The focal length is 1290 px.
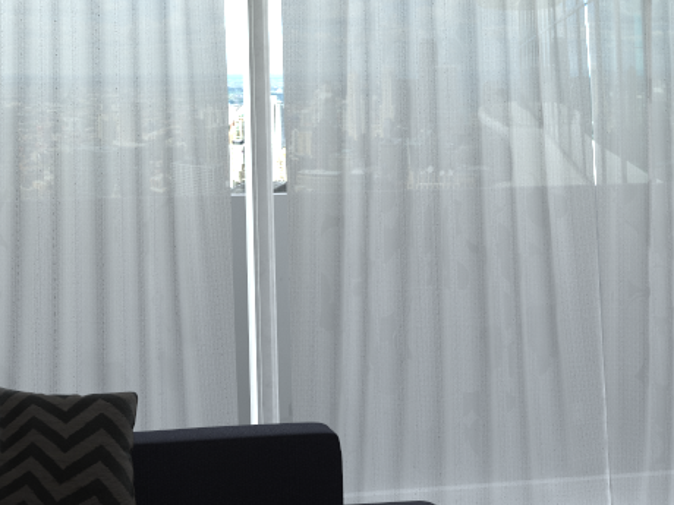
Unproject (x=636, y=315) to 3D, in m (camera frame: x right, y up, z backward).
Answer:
(1.04, -0.21, -4.70)

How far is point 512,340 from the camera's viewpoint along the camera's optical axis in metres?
4.60

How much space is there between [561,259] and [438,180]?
1.76 ft

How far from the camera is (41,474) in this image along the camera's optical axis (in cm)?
345

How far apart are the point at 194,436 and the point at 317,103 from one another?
4.18 ft

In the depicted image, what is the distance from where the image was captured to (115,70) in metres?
4.28

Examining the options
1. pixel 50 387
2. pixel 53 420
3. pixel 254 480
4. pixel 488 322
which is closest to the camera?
pixel 53 420

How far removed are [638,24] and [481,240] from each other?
967 millimetres

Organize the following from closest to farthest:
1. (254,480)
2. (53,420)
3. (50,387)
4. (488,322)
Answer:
(53,420) → (254,480) → (50,387) → (488,322)

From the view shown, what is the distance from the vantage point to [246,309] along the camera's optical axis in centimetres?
452

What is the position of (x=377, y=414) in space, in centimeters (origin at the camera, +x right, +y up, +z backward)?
(13, -54, -453)

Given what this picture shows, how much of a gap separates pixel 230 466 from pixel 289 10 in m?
1.53

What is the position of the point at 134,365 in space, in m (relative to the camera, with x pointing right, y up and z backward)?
(-0.67, -0.37, -4.33)

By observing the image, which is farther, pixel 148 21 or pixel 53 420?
pixel 148 21

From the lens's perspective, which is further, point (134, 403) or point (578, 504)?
point (578, 504)

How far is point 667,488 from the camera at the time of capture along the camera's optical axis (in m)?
4.76

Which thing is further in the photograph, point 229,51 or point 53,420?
point 229,51

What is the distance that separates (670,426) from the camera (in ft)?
15.6

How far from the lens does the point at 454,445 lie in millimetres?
4605

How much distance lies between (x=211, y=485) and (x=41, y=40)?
156 cm

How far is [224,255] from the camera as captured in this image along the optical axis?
14.4 feet

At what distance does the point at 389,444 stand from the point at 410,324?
1.33ft

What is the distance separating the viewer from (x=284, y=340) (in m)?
4.62
